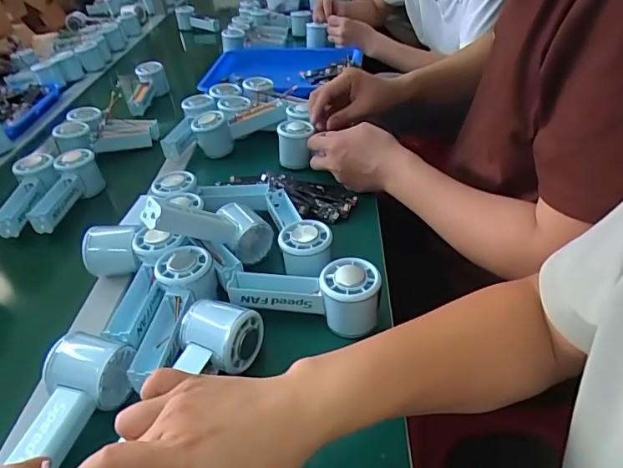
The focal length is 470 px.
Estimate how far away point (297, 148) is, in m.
0.702
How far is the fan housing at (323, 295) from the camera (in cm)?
47.2
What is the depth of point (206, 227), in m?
0.503
